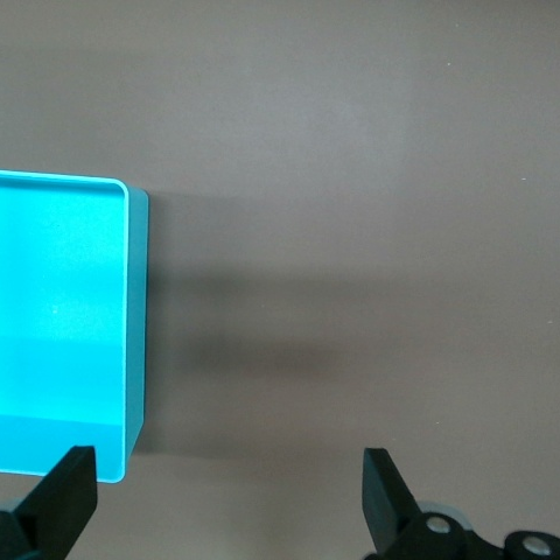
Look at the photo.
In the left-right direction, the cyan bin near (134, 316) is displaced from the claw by 5.0 inches to the left.
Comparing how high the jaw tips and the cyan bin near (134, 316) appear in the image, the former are lower.
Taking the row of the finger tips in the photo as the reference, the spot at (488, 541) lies below it.
